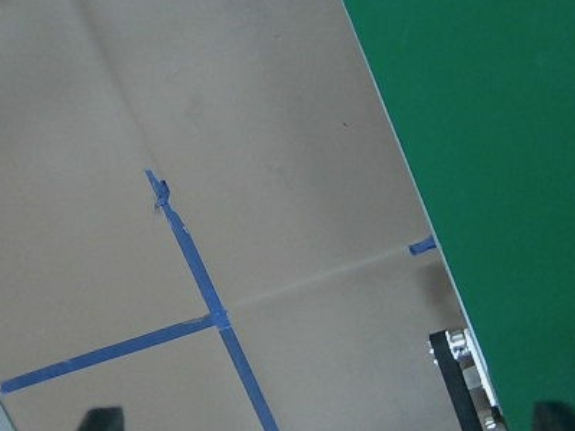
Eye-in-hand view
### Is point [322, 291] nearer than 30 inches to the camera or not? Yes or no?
Yes.

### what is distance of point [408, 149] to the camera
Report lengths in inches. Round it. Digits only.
13

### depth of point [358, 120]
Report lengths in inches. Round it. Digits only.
16

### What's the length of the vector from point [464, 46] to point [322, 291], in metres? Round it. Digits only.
0.19

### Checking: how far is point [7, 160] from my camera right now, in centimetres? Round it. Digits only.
45

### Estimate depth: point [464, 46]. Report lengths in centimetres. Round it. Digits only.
32

